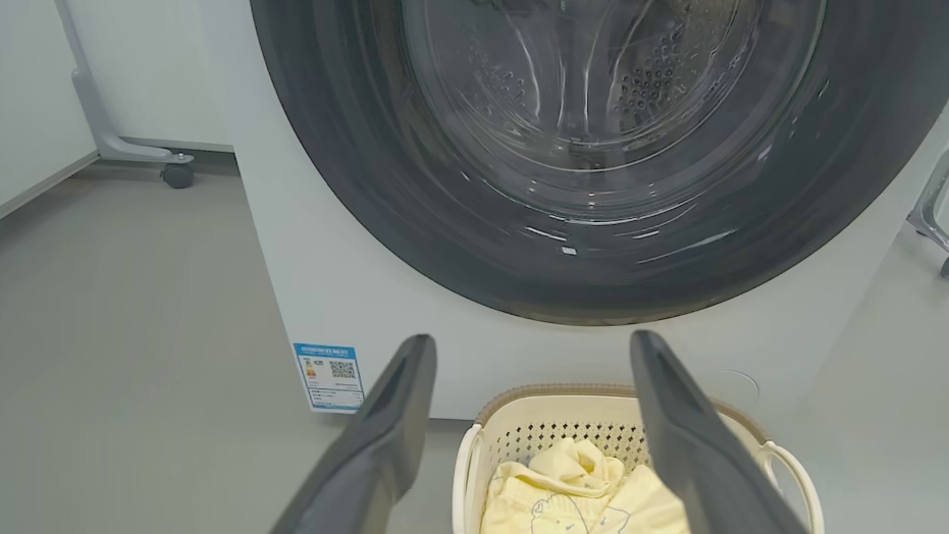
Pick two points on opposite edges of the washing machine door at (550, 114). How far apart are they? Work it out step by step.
Actual size ~ 44.3 cm
Opposite edges: (286, 114), (938, 114)
Apparent size = 938 - 286 = 652 px
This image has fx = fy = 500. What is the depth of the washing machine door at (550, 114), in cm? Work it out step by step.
Depth = focal length * actual size / apparent size = 500 * 44.3 / 652 = 34.0 cm
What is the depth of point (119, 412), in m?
0.58
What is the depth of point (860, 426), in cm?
65.9
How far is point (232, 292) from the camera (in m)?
0.77
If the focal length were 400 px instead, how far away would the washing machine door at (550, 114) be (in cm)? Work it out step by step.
Depth = focal length * actual size / apparent size = 400 * 44.3 / 652 = 27.2 cm
